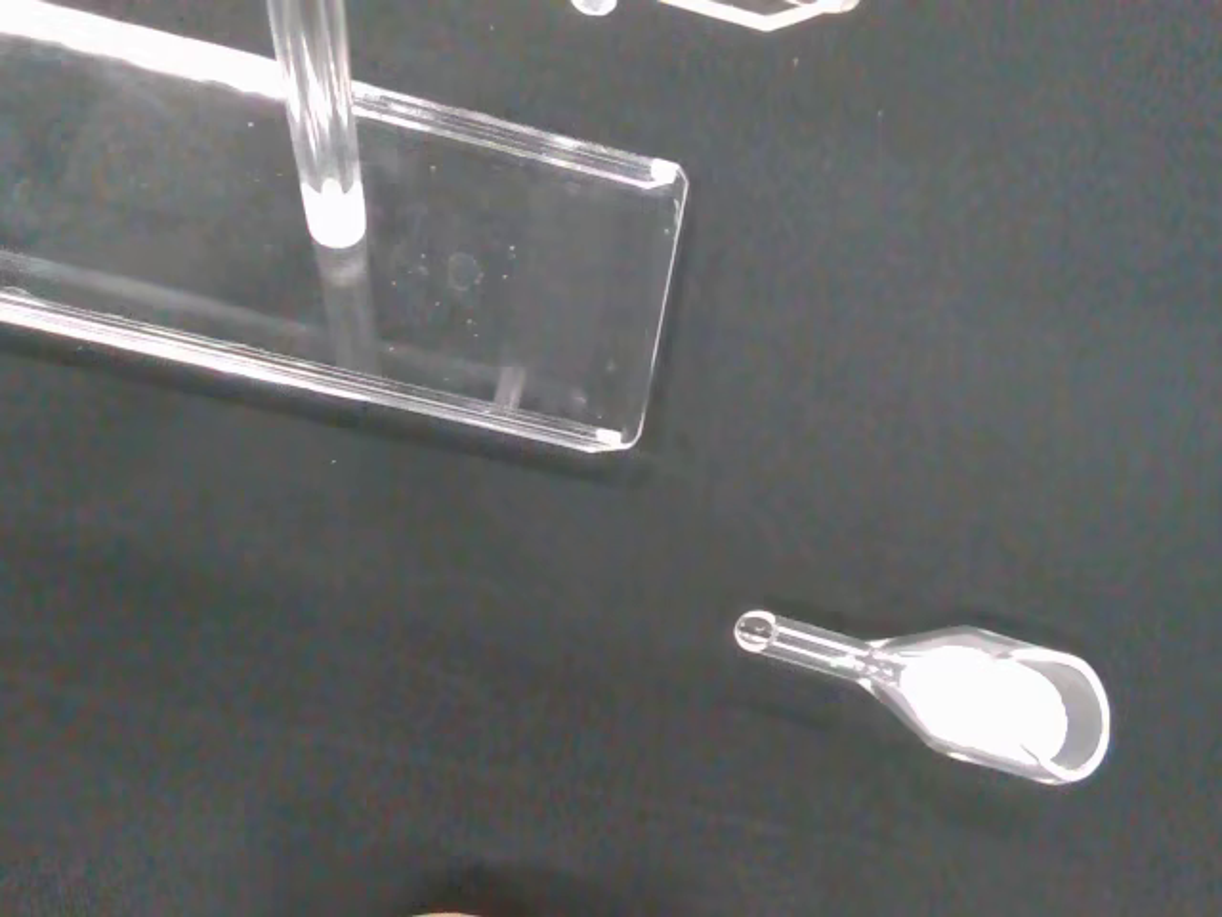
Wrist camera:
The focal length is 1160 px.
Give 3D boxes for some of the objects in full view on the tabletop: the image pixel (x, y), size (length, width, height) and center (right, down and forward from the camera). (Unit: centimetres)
1. clear plastic scoop: [972, 694], [10.3, 3.4, 1.6], [8.7, 6.2, 32.7] cm

